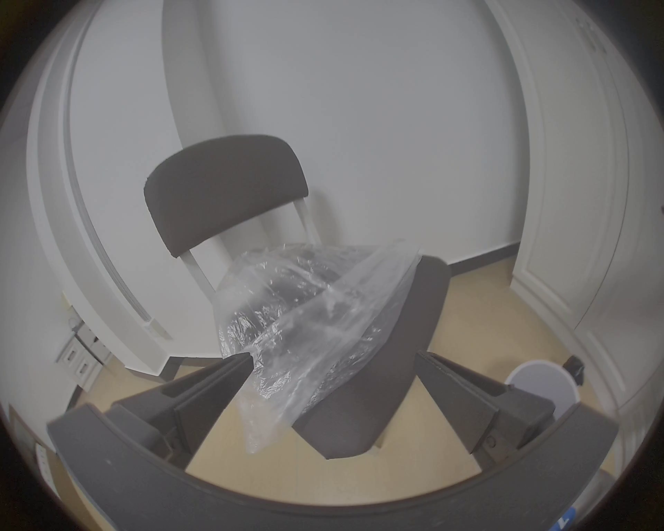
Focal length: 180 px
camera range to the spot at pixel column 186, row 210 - 275 mm.
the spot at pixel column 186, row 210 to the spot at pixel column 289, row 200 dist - 250 mm.
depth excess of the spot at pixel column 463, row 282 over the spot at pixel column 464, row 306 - 110 mm.
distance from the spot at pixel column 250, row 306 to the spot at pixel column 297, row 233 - 537 mm.
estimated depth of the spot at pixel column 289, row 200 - 451 mm.
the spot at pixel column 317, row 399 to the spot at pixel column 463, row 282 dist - 944 mm.
